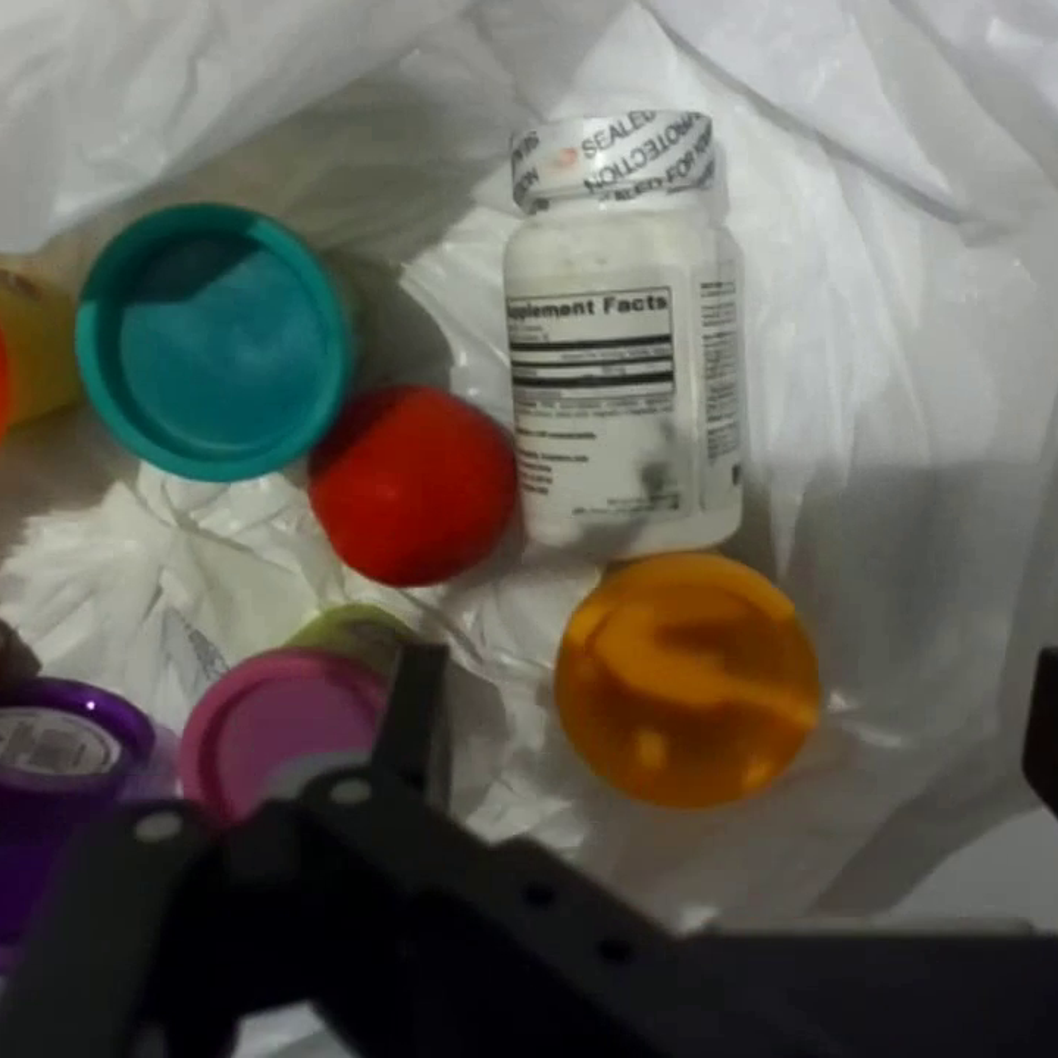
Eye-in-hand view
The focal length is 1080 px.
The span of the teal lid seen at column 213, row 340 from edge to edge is 5.0 centimeters.
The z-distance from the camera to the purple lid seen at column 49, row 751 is 25.3 centimeters.
